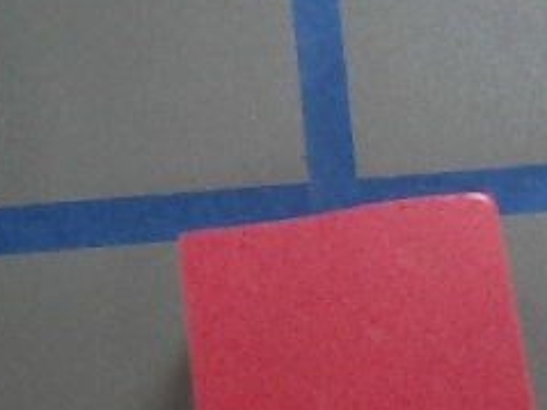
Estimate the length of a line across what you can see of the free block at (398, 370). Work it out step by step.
Physical size ≈ 5.0 cm
Opposite edges: (195, 402), (525, 351)
Size in pixels = √((525 − 195)² + (402 − 351)²) = 334 px
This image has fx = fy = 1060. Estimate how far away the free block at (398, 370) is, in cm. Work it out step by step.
Depth = focal length × physical size ÷ size in pixels = 1060 × 5.0 ÷ 334 = 15.9 cm
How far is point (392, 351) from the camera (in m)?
0.159
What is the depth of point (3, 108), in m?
0.222
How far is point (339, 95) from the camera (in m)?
0.220
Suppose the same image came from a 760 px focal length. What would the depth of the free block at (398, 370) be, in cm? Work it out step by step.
Depth = focal length × physical size ÷ size in pixels = 760 × 5.0 ÷ 334 = 11.4 cm
